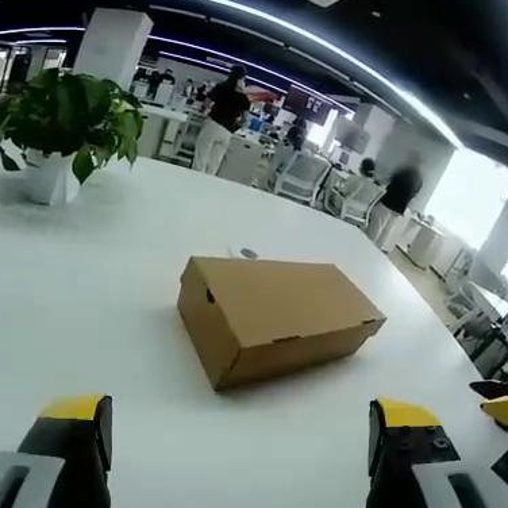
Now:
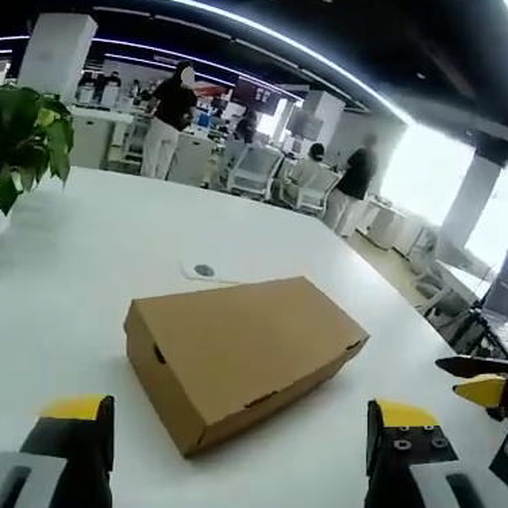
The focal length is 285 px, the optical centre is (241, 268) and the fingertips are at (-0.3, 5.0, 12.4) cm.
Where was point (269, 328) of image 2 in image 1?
[300, 294]
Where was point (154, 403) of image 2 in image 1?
[195, 343]
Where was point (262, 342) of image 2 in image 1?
[293, 302]
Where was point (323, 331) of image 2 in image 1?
[343, 306]
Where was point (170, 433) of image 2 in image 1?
[206, 369]
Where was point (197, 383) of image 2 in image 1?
[238, 318]
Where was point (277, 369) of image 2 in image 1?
[303, 322]
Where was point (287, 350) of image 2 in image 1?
[312, 312]
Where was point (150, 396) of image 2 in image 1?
[193, 338]
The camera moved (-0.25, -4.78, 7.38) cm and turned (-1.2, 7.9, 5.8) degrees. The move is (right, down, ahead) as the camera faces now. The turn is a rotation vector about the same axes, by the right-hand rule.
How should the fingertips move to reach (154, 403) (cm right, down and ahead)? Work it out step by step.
Same point in image 1: (195, 343)
Lens distortion: too large to triangulate
Depth: about 27.4 cm
Right of the camera: about -9.4 cm
Down from the camera: about 14.5 cm
From the fingertips = (right, down, depth) - fingertips = (-9.4, 14.5, 27.4) - (-0.3, 5.0, 12.4) = (-9.1, 9.5, 15.0) cm
Is that point where the fingertips would close? no
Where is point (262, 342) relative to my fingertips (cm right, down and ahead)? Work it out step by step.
Same point in image 1: (293, 302)
Lens distortion: small
Without the rotation = (293, 302) rotated by (1.2, -7.9, -5.8) degrees = (256, 292)
Disparity in y = 292 - 342 = -50 px
Pixels from centre = 292 - 268 = 24 px
Depth = (focal length * move down - pixels from centre * move ahead) / disparity = (285 * (-4.78) - 24 * 7.38) / (-50) = (-1362.3 - 177.12) / (-50) = -1539.42 / (-50) = 30.8 cm
Right of the camera = (x - centre x) * depth / focal length = (262 - 241) * 30.8 / 285 = 2.3 cm
Down from the camera = (y - centre y) * depth / focal length = (342 - 268) * 30.8 / 285 = 8.0 cm
From the fingertips = (right, down, depth) - fingertips = (2.3, 8.0, 30.8) - (-0.3, 5.0, 12.4) = (2.6, 3.0, 18.4) cm
Is that point where the fingertips would close? no
